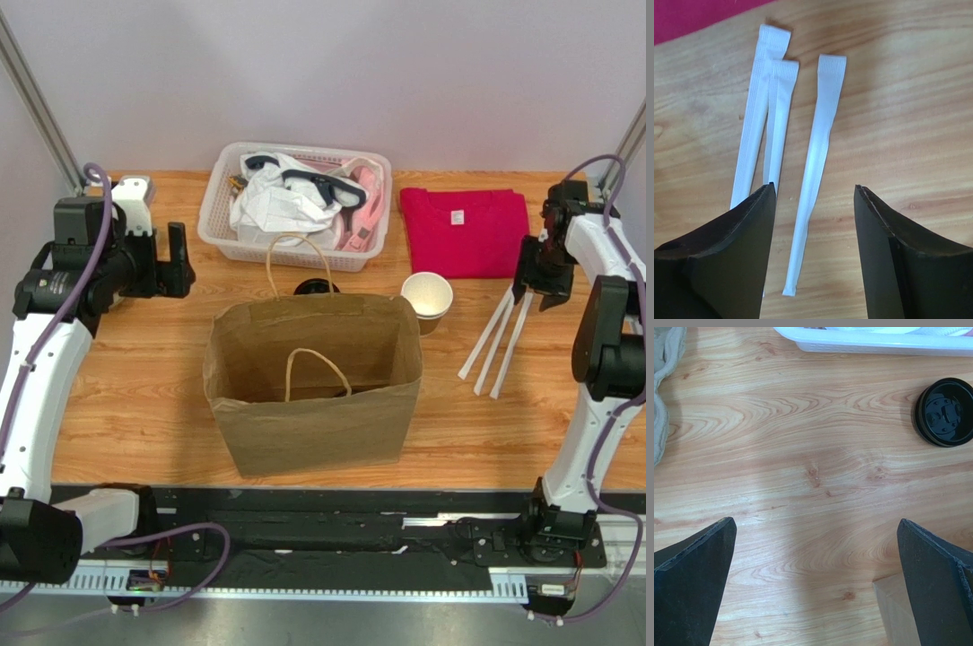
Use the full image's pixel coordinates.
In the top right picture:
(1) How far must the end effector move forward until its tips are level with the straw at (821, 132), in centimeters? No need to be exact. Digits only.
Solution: 4
